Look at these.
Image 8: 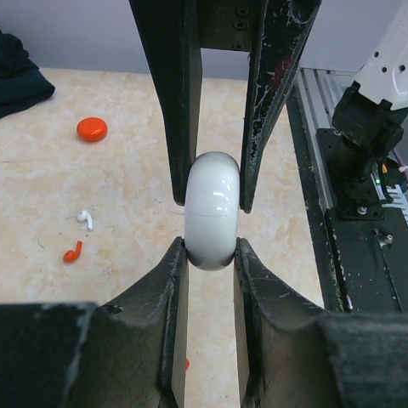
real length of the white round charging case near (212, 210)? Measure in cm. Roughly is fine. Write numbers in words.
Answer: five centimetres
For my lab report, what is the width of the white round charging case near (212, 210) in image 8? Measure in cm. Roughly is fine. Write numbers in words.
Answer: two centimetres
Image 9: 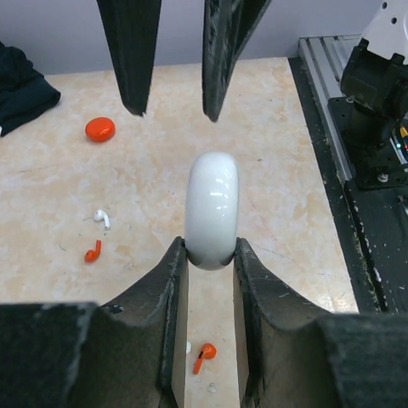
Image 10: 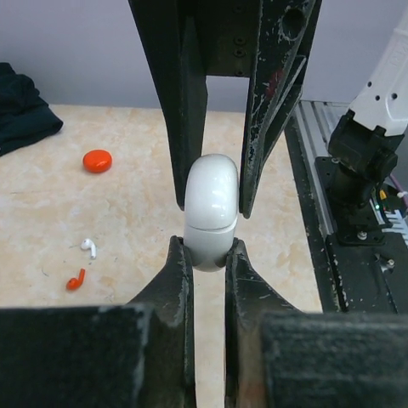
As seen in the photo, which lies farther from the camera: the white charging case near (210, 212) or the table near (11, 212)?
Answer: the table
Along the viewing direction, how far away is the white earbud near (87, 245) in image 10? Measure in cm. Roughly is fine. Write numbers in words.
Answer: forty-six centimetres
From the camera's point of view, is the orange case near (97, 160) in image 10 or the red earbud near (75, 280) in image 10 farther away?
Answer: the orange case
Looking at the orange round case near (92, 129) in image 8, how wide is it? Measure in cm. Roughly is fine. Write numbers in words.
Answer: five centimetres
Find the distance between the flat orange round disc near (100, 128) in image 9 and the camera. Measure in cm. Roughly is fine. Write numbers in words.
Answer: fifty-five centimetres
